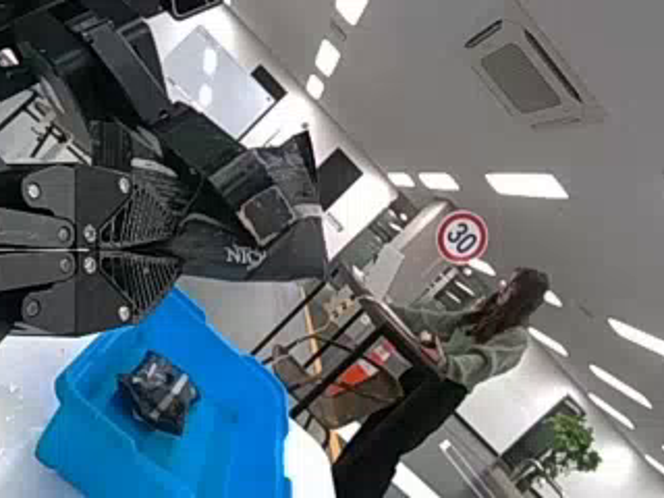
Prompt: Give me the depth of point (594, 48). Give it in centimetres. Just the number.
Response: 239

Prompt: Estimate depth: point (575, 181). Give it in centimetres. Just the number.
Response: 345

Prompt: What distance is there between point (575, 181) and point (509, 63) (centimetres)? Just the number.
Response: 109

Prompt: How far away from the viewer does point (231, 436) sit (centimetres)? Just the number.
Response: 57

